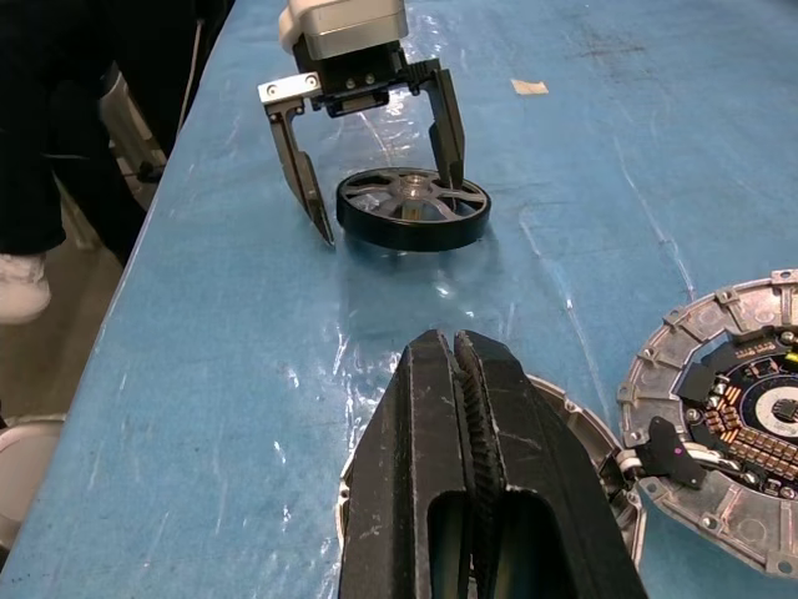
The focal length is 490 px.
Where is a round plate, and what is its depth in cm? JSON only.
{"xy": [397, 209], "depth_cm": 25.3}
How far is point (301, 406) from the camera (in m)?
0.21
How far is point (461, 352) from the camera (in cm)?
8.8
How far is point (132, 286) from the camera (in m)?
0.27
